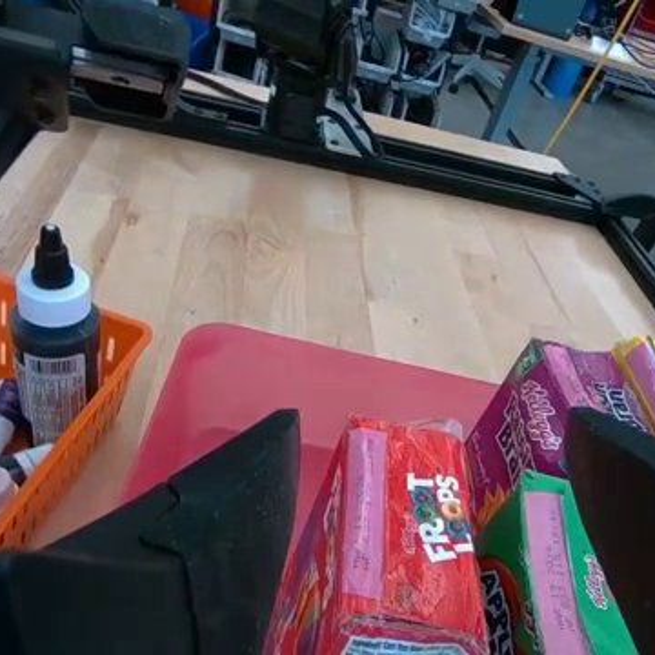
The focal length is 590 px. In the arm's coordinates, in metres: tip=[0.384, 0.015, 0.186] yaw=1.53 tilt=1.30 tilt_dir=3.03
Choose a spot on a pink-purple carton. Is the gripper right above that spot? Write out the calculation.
Pink-purple carton: at (563, 379)
Going straight down, the gripper lands at: (350, 611)
Offset right in the image ≈ 0.084 m
Offset up in the image ≈ 0.106 m
Image right, in the arm's axes = (cos(yaw), sin(yaw)) = (cos(1.53), sin(1.53)) = (0.041, 0.999)
Image up, in the arm's axes = (-sin(yaw), cos(yaw)) = (-0.999, 0.041)
Move = offset right × image right + offset up × image up = 0.084 × (0.041, 0.999) + 0.106 × (-0.999, 0.041) = (-0.102, 0.088) m
Target = tip + move = (0.384, 0.015) + (-0.102, 0.088) = (0.282, 0.103) m
Distance to move = √((-0.102)² + 0.088²) = 0.135 m
Lined up (within 0.02 m)? 0.135 ≥ 0.02, so no
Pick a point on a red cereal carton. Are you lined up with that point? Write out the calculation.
Red cereal carton: at (381, 575)
Going straight down, the gripper lands at: (350, 611)
Offset right in the image ≈ 0.008 m
Offset up in the image ≈ 0.010 m
Image right, in the arm's axes = (cos(yaw), sin(yaw)) = (cos(1.53), sin(1.53)) = (0.041, 0.999)
Image up, in the arm's axes = (-sin(yaw), cos(yaw)) = (-0.999, 0.041)
Move = offset right × image right + offset up × image up = 0.008 × (0.041, 0.999) + 0.010 × (-0.999, 0.041) = (-0.010, 0.008) m
Target = tip + move = (0.384, 0.015) + (-0.010, 0.008) = (0.374, 0.023) m
Distance to move = √((-0.010)² + 0.008²) = 0.013 m
Lined up (within 0.02 m)? 0.013 < 0.02, so yes
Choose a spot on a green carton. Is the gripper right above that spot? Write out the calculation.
Green carton: at (550, 606)
Going straight down, the gripper lands at: (350, 611)
Offset right in the image ≈ 0.058 m
Offset up in the image ≈ 0.009 m
Image right, in the arm's axes = (cos(yaw), sin(yaw)) = (cos(1.53), sin(1.53)) = (0.041, 0.999)
Image up, in the arm's axes = (-sin(yaw), cos(yaw)) = (-0.999, 0.041)
Move = offset right × image right + offset up × image up = 0.058 × (0.041, 0.999) + 0.009 × (-0.999, 0.041) = (-0.007, 0.058) m
Target = tip + move = (0.384, 0.015) + (-0.007, 0.058) = (0.377, 0.073) m
Distance to move = √((-0.007)² + 0.058²) = 0.058 m
Lined up (within 0.02 m)? 0.058 ≥ 0.02, so no
